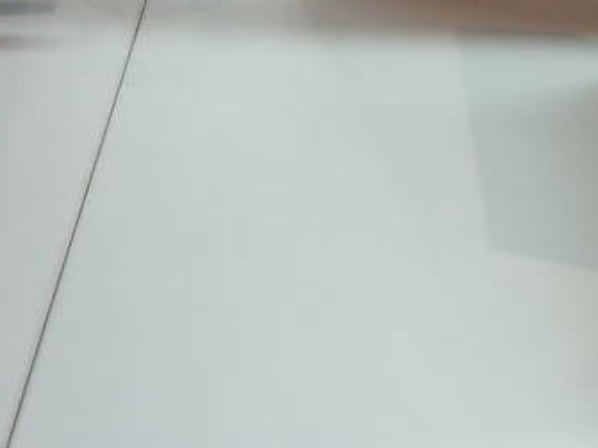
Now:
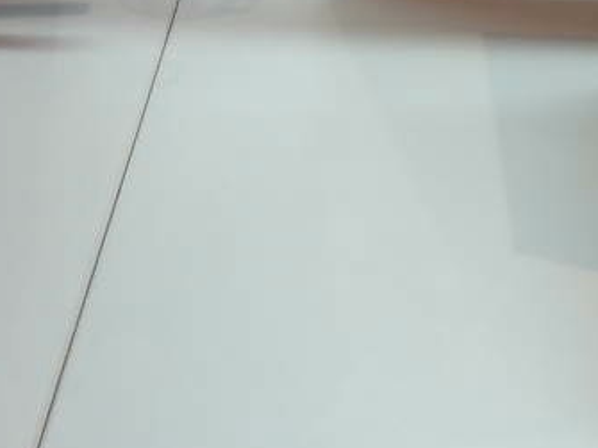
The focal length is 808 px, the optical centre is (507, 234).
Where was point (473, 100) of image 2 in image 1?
[447, 97]
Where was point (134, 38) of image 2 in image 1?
[102, 36]
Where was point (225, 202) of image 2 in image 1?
[197, 201]
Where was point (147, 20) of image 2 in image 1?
[115, 18]
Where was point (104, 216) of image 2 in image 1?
[72, 217]
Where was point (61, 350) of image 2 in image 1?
[30, 353]
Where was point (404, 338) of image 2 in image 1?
[379, 335]
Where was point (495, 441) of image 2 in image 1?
[471, 437]
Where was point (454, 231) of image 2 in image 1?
[429, 227]
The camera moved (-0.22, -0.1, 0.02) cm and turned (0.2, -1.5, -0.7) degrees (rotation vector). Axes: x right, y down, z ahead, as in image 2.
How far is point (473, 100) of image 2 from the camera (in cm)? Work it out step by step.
Match in image 1: (447, 97)
Lens distortion: small
Without the rotation = (447, 97) rotated by (-0.2, 1.5, 0.7) degrees = (470, 100)
Parallax in x = 470 − 473 = -3 px, too small to triangulate
Depth by eye ≈ 60.7 cm
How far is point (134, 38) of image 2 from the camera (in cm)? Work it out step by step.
Match in image 1: (102, 36)
Lens distortion: small
Without the rotation = (102, 36) rotated by (-0.2, 1.5, 0.7) degrees = (131, 37)
Parallax in x = 131 − 134 = -3 px, too small to triangulate
Depth by eye ≈ 61.6 cm
